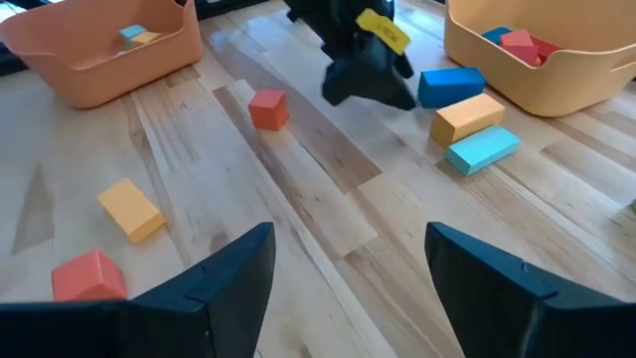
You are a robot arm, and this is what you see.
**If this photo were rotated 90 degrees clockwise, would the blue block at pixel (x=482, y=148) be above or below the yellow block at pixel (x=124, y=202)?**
Below.

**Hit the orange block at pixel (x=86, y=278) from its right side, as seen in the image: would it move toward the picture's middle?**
No.

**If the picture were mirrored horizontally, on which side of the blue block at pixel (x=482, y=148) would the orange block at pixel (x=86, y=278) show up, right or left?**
Right.

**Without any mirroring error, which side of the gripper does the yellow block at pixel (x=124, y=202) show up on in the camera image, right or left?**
Left.

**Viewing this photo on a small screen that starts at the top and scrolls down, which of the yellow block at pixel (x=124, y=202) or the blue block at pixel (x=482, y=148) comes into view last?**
The yellow block.

